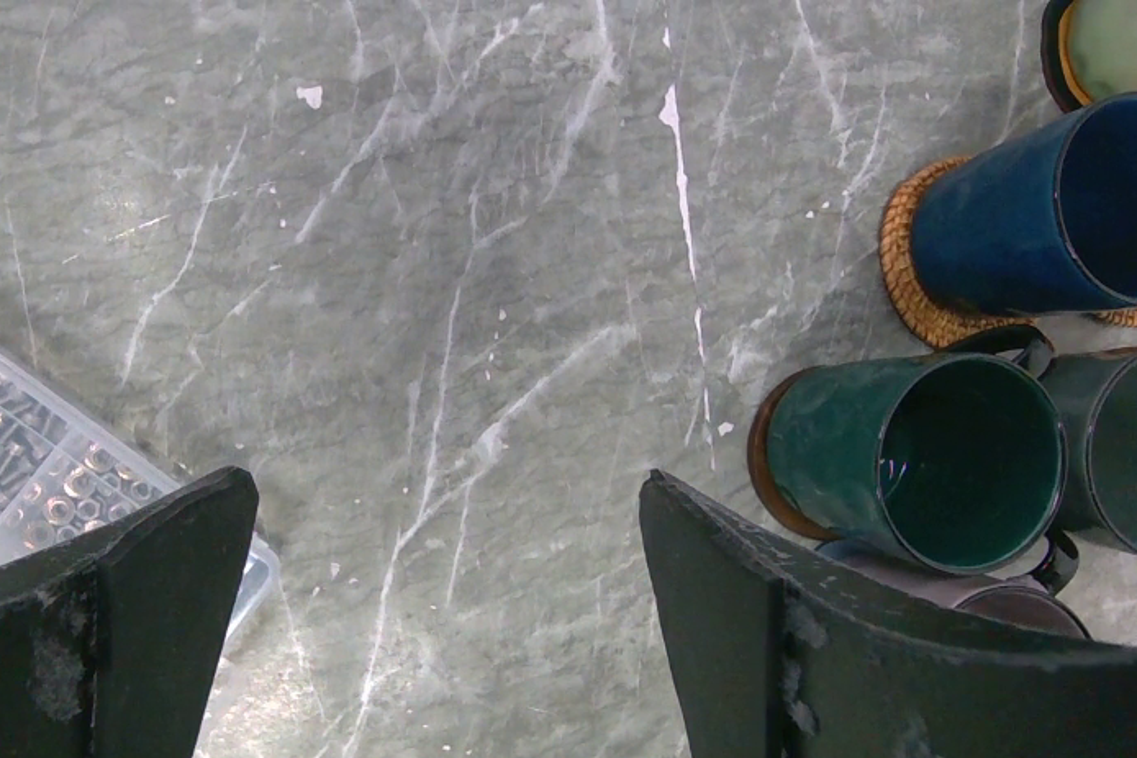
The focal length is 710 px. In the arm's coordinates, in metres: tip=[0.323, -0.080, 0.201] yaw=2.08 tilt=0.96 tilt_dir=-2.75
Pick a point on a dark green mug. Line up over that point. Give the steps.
Dark green mug: pixel (910, 459)
Where the gripper would land: (392, 457)
Offset right in the image ~ 0.263 m
Offset up in the image ~ 0.002 m
Image right, in the arm's axes = (cos(yaw), sin(yaw)) = (cos(2.08), sin(2.08)) = (-0.487, 0.873)
Image up, in the arm's axes = (-sin(yaw), cos(yaw)) = (-0.873, -0.487)
Move = offset right * image right + offset up * image up = 0.263 * (-0.487, 0.873) + 0.002 * (-0.873, -0.487) = (-0.130, 0.229) m
Goal = tip + move = (0.323, -0.080) + (-0.130, 0.229) = (0.193, 0.149) m
Distance to move = sqrt((-0.130)**2 + 0.229**2) = 0.263 m
Lined up already (within 0.02 m)? 0.263 >= 0.02, so no
